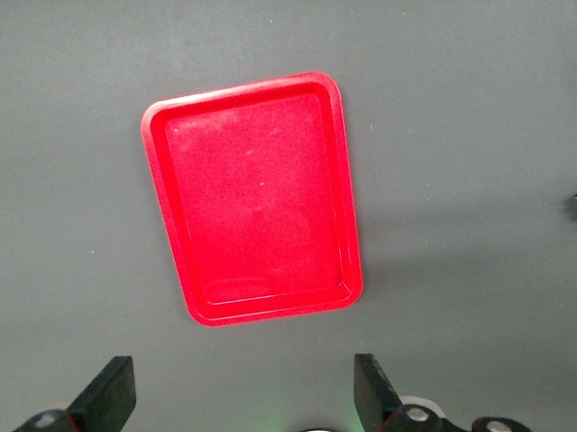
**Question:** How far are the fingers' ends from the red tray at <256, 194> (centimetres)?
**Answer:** 40 cm

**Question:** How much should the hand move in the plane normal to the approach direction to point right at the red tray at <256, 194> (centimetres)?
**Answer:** left 1 cm, up 9 cm

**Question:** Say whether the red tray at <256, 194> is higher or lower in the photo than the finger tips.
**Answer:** higher

